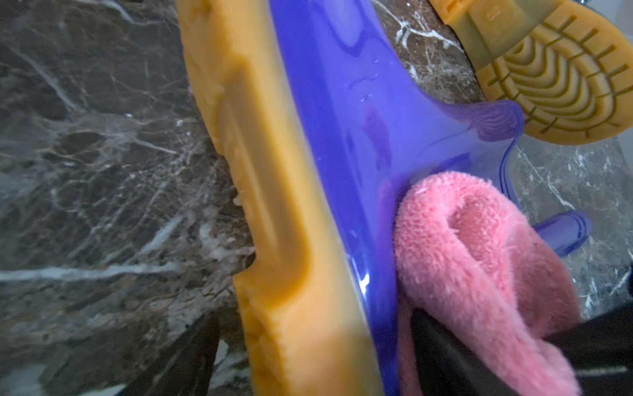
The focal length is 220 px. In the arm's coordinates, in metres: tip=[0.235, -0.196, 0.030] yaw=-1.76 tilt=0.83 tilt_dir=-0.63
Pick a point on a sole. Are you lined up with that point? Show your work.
Sole: pixel (550, 56)
Spot straight below the gripper: (295, 312)
Error right in the image ≈ 0.213 m
Error up in the image ≈ 0.186 m
Image right, in the arm's axes = (cos(yaw), sin(yaw)) = (cos(-1.76), sin(-1.76)) = (-0.188, -0.982)
Image up, in the arm's axes = (-sin(yaw), cos(yaw)) = (0.982, -0.188)
Move = error right * image right + error up * image up = 0.213 * (-0.188, -0.982) + 0.186 * (0.982, -0.188) = (0.143, -0.244) m
Target = tip + move = (0.235, -0.196) + (0.143, -0.244) = (0.378, -0.440) m
Length of the move = sqrt(0.143^2 + (-0.244)^2) = 0.283 m
Lined up (within 0.02 m)? 0.283 >= 0.02, so no
